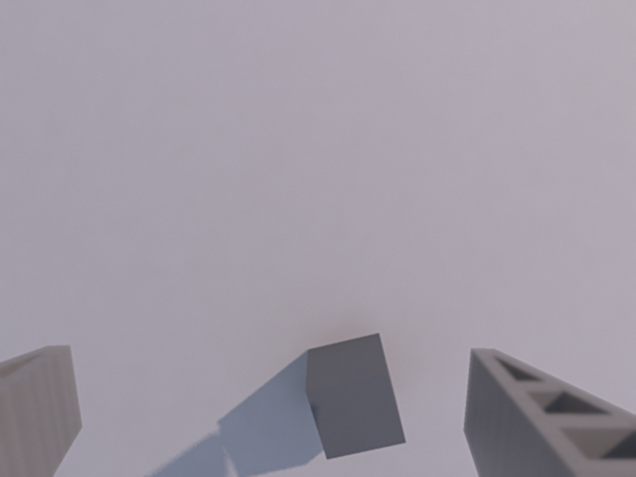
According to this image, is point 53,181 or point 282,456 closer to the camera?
point 53,181

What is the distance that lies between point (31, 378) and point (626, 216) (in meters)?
0.136

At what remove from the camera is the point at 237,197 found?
12.6 centimetres

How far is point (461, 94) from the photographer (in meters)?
0.119

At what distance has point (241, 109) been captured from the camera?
120 millimetres

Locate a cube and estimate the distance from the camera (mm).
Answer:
[353, 397], 119 mm

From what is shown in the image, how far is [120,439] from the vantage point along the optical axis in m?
0.148

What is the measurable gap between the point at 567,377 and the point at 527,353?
0.014 meters

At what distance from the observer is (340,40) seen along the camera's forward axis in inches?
4.55

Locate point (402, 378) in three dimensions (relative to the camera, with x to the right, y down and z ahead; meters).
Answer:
(0.024, 0.040, 0.141)

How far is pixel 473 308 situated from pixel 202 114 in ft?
0.284

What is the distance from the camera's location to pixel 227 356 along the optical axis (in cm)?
13.9

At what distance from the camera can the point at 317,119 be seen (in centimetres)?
12.1

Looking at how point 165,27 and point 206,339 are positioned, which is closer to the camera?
point 165,27

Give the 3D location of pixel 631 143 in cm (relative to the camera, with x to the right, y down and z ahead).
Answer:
(7.7, -2.3, 12.2)

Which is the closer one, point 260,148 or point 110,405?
point 260,148

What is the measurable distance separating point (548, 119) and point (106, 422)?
14.6 centimetres

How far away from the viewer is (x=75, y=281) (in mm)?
133
